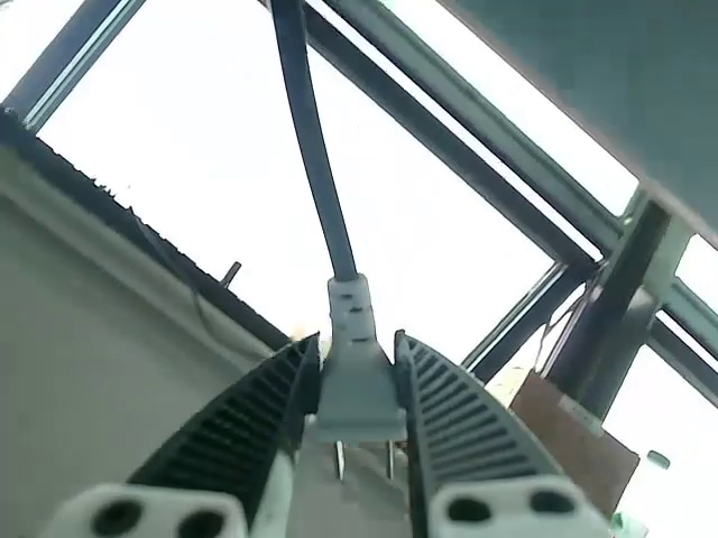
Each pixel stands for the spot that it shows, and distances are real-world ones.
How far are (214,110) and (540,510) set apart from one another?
732mm

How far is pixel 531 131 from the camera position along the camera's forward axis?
74.7 centimetres

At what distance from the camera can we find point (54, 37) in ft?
2.148

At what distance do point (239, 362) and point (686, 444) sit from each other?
0.808 m

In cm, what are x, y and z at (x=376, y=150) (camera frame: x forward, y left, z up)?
(75.0, -2.5, 17.7)

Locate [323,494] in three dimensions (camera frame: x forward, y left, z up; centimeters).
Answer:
(48.6, 3.4, -21.5)

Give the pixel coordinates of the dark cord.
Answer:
(313, 146)

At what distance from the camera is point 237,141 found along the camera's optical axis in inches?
28.62

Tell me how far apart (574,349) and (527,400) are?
0.163 m

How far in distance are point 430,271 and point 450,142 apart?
198 mm

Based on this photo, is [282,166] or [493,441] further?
[282,166]

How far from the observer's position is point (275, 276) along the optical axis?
0.745m

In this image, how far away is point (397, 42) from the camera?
0.703m

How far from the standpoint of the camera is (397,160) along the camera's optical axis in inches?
29.76

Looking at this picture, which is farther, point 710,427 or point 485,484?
point 710,427

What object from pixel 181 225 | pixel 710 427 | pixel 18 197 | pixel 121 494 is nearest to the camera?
pixel 121 494

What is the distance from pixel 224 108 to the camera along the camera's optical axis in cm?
72.1

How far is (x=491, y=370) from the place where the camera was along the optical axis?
2.511ft

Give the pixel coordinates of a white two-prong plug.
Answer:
(359, 387)
